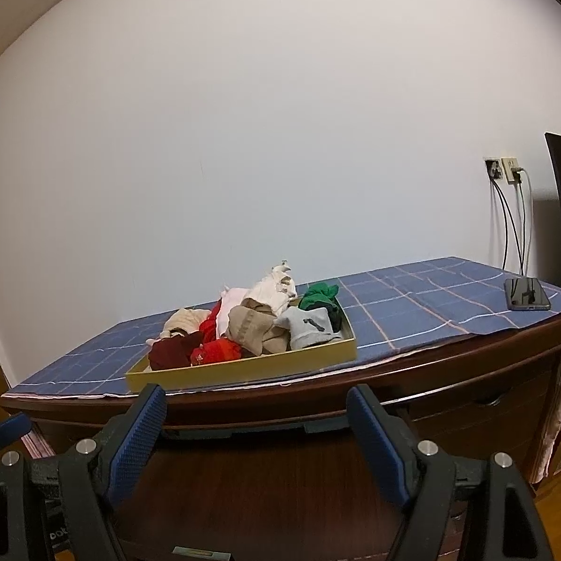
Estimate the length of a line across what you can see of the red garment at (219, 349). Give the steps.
True size ≈ 6.7 cm
Edges: (191, 354), (240, 346)
Size in the image = √((240 − 191)² + (354 − 346)²) = 50 px
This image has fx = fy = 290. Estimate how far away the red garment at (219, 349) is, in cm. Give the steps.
Distance from the camera = focal length × true size / size in the image = 290 × 6.7 / 50 = 38.9 cm
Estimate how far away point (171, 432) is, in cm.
46.6
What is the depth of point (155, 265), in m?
0.902
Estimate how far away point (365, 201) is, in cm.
74.3
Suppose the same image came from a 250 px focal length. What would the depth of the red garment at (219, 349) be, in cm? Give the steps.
Distance from the camera = focal length × true size / size in the image = 250 × 6.7 / 50 = 33.5 cm
